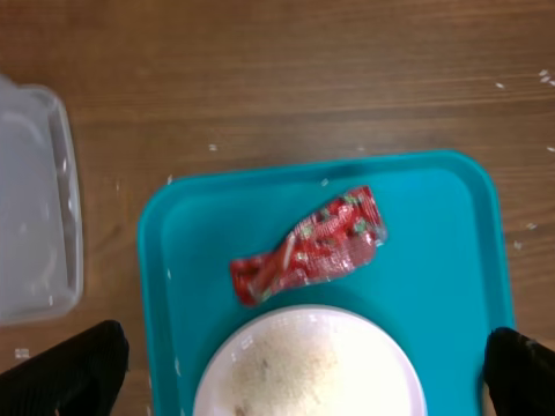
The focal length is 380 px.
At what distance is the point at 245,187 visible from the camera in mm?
323

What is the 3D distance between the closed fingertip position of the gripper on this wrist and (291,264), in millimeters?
198

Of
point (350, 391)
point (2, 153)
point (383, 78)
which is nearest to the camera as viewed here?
point (2, 153)

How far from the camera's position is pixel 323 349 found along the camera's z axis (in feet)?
1.012

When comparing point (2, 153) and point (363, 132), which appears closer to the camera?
point (2, 153)

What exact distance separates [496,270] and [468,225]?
0.044 metres

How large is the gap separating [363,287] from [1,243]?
26.4 cm

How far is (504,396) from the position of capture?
0.270 feet

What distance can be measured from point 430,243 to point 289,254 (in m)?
0.127

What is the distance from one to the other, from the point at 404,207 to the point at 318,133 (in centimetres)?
9.9

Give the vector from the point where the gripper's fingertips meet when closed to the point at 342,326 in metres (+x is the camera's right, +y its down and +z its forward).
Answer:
(0.046, 0.062, 0.206)

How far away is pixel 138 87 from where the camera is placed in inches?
13.25

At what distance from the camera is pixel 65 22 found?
342mm

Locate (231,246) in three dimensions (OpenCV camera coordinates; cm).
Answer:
(-3.8, 3.3, 32.3)

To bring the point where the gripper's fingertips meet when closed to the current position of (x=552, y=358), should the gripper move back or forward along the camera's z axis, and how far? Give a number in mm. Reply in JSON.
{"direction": "back", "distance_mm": 26}

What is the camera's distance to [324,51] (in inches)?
13.06

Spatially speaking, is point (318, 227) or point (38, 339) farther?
point (38, 339)

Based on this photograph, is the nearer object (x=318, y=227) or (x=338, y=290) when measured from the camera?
(x=318, y=227)

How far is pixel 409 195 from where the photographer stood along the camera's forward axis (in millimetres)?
320

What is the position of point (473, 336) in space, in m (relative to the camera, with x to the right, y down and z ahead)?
(0.172, 0.113, 0.314)

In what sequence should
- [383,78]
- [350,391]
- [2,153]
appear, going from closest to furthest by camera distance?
[2,153]
[350,391]
[383,78]

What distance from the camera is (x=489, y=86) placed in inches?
12.79

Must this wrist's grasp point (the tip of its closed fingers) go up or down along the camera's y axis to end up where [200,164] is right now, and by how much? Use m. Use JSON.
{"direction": "up", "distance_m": 0.071}

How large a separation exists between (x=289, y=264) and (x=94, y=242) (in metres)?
0.170

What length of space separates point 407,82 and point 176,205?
0.753 feet

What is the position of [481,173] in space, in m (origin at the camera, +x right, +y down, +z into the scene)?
(0.174, -0.029, 0.306)

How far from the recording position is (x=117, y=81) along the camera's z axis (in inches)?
13.28
